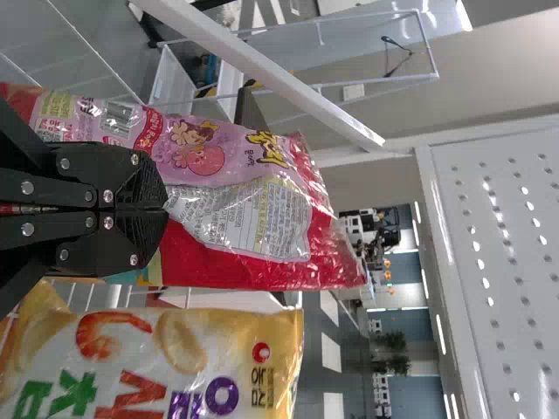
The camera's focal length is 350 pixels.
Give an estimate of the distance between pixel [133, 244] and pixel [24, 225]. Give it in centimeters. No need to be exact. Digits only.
5
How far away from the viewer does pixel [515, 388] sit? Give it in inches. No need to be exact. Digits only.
10
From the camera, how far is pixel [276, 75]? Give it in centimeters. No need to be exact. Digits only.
27
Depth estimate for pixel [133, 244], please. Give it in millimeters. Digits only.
146
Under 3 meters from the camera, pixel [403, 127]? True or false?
true
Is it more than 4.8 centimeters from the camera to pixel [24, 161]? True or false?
true
